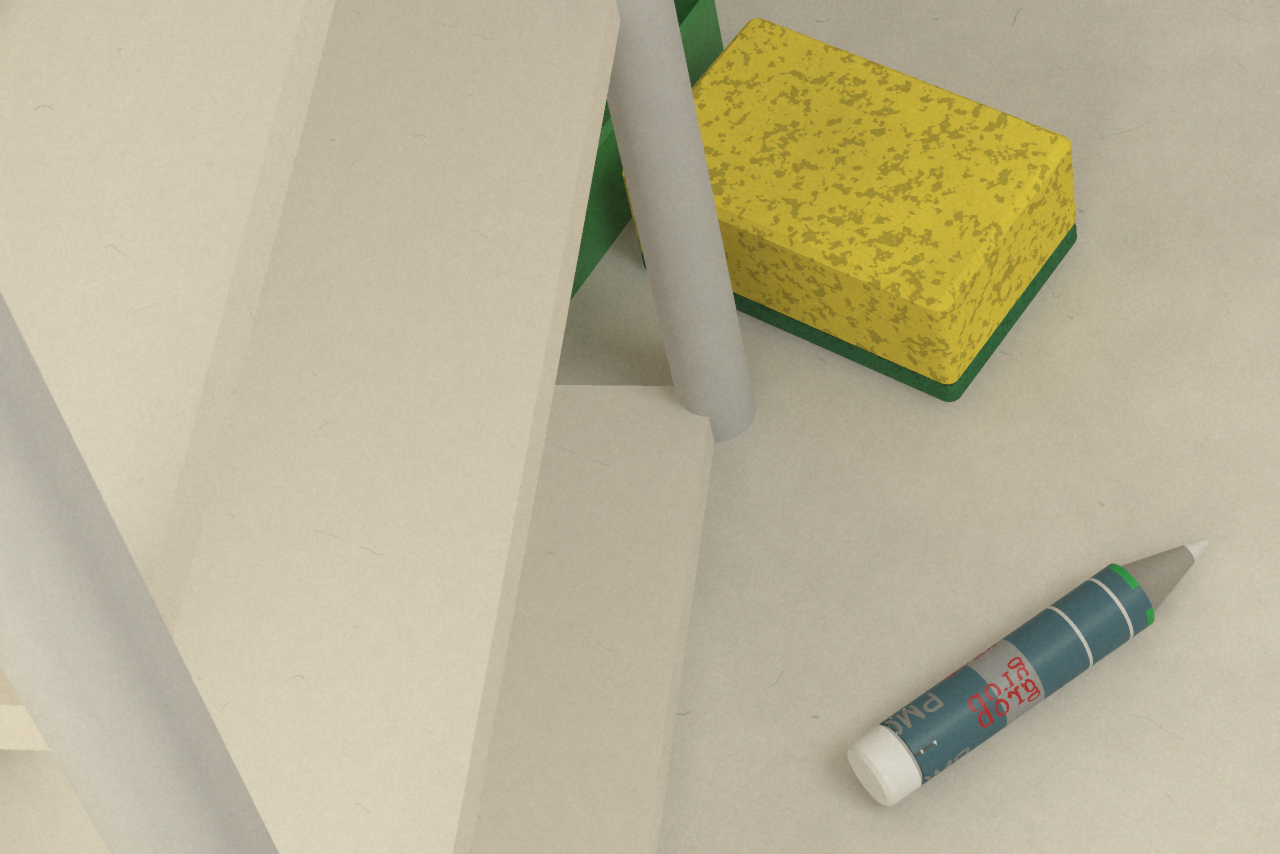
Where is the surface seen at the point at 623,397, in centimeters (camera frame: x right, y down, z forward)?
(-0.4, -0.7, 74.4)

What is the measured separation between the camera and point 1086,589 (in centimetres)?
68.5

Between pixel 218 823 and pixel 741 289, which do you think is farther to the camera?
pixel 741 289

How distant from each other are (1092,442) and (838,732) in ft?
0.32

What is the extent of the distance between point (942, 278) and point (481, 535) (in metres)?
0.20

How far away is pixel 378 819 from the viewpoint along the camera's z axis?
51.4 centimetres

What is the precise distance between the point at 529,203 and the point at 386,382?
0.156 ft

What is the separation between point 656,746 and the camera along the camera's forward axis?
2.244ft

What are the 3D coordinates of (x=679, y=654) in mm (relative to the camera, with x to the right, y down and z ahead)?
(9, 51, 703)

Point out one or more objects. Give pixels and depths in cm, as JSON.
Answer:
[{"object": "marker", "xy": [1016, 674], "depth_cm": 67.5}]

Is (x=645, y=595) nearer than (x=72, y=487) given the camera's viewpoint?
No

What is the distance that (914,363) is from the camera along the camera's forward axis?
28.95 inches

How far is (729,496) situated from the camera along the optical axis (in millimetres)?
734

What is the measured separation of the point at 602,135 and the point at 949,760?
18.7 cm

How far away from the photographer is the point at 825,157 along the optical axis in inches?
29.27

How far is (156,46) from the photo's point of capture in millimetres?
424

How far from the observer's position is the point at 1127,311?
74.9cm

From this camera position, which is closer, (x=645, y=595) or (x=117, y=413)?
(x=117, y=413)
